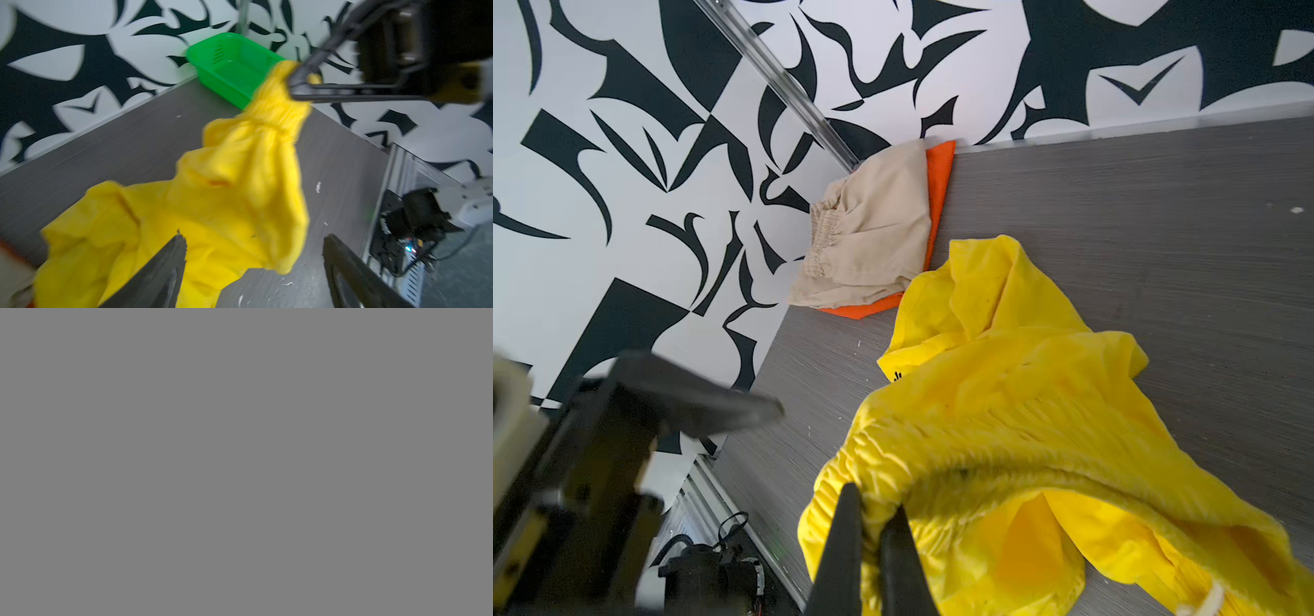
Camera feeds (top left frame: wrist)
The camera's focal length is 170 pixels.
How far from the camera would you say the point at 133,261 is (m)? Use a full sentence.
The camera is separated from the point at 133,261 by 0.297 metres.

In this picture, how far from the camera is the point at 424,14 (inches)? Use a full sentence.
The point at 424,14 lies at roughly 3.7 inches from the camera.

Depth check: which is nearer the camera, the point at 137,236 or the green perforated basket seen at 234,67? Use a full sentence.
Of the point at 137,236 and the green perforated basket seen at 234,67, the camera is closer to the point at 137,236.

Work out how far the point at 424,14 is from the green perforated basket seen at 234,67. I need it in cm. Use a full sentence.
The actual distance between the point at 424,14 and the green perforated basket seen at 234,67 is close to 69.6 centimetres.

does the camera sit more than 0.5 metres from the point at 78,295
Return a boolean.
false

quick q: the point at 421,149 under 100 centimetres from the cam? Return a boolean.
true

